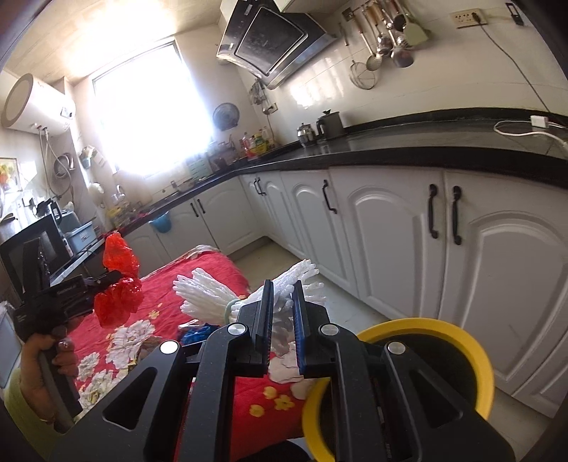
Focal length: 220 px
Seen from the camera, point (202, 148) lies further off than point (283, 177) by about 105 centimeters.
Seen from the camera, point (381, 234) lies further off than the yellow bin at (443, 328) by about 34 centimeters.
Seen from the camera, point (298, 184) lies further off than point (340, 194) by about 24 centimeters.
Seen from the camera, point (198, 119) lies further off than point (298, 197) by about 100 centimeters.
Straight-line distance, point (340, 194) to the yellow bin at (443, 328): 52 centimeters.
